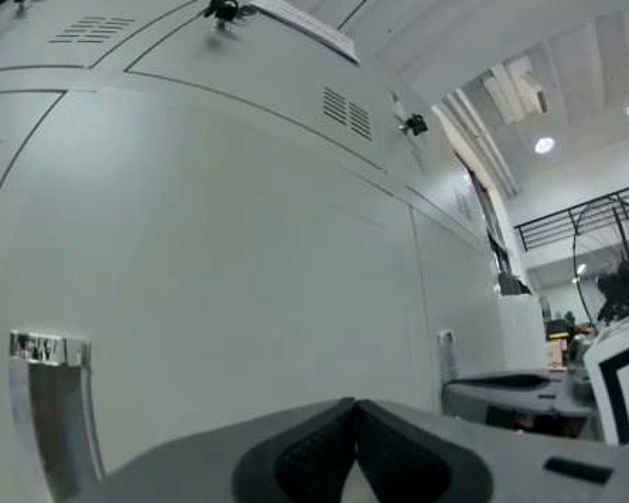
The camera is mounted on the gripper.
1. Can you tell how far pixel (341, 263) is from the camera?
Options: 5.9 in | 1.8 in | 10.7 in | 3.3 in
5.9 in
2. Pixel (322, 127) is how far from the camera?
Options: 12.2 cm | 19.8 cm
19.8 cm
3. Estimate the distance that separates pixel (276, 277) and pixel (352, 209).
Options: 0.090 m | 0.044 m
0.090 m
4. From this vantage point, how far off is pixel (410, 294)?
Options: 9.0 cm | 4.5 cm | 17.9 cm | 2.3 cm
17.9 cm
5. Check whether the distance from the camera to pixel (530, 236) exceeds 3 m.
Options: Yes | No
Yes
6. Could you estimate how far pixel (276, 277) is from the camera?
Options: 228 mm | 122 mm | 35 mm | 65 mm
122 mm
